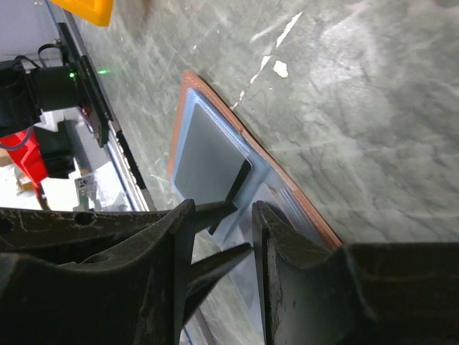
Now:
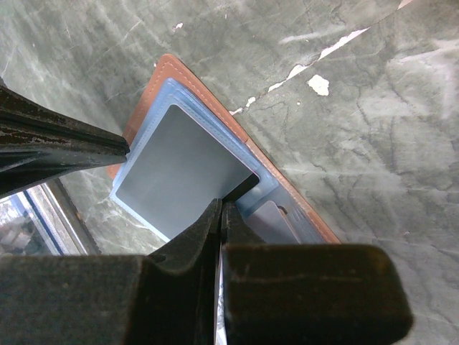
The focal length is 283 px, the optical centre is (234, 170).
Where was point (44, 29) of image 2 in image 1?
[131, 72]
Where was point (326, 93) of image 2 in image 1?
[286, 75]
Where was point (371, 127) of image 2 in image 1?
[323, 96]
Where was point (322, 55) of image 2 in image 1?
[278, 43]
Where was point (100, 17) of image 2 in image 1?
[156, 54]
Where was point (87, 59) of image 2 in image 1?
[152, 87]
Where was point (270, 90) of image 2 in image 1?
[251, 82]
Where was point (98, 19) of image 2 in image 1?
[155, 56]
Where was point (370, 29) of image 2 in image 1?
[304, 12]
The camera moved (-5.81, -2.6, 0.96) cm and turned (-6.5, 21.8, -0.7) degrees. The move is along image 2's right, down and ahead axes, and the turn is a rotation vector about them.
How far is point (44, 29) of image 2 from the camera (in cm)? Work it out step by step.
Match in image 1: (131, 72)
Lens distortion: small
Without the rotation = (131, 72) rotated by (6.5, -21.8, 0.7) degrees = (-29, -1)
Parallax in x = -29 − 44 = -73 px
Pixels from centre = -29 − 234 = -263 px
Depth = (focal length × move right − pixels from centre × move ahead) / parallax = (283 × (-5.81) − (-263) × 0.96) / (-73) = (-1644.23 − (-252.48)) / (-73) = -1391.75 / (-73) = 19.1 cm
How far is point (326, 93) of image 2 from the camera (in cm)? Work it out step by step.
Match in image 1: (286, 75)
Lens distortion: small
Without the rotation = (286, 75) rotated by (6.5, -21.8, 0.7) degrees = (178, 37)
Parallax in x = 178 − 326 = -148 px
Pixels from centre = 178 − 234 = -56 px
Depth = (focal length × move right − pixels from centre × move ahead) / parallax = (283 × (-5.81) − (-56) × 0.96) / (-148) = (-1644.23 − (-53.76)) / (-148) = -1590.47 / (-148) = 10.7 cm
